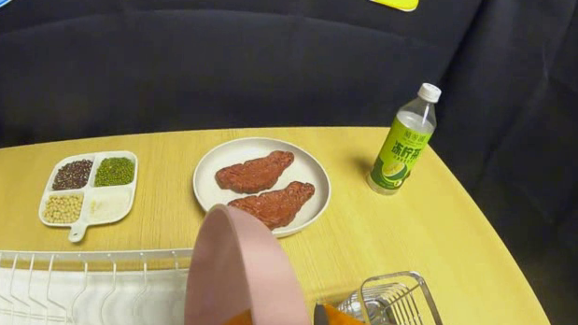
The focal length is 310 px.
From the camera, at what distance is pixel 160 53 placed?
0.468m

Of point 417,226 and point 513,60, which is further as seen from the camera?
point 513,60

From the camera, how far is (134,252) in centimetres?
29.3

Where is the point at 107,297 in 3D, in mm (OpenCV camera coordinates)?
(-209, 170, 270)

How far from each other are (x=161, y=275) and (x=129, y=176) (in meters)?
0.187

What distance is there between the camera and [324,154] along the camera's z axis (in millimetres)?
548

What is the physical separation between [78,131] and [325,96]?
533 millimetres

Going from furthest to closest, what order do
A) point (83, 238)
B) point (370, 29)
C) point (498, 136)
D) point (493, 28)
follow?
1. point (498, 136)
2. point (493, 28)
3. point (370, 29)
4. point (83, 238)

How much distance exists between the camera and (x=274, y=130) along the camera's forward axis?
1.945 feet

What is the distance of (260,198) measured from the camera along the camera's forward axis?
412mm

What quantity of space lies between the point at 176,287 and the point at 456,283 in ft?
1.211

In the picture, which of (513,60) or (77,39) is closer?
(77,39)

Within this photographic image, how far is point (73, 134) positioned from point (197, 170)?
31.6 centimetres

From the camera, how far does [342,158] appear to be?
0.546 metres

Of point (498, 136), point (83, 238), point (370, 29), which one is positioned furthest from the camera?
point (498, 136)

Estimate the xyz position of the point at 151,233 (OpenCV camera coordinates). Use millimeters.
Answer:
(-179, 101, 358)

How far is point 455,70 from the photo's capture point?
2.572 ft

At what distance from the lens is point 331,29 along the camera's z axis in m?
0.557

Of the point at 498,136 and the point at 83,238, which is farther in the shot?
the point at 498,136

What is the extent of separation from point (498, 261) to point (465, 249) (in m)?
0.071

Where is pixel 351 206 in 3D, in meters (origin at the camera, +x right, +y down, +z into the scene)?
(0.095, 0.076, 0.451)

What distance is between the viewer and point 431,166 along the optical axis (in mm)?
569

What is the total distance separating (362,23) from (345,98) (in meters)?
0.210
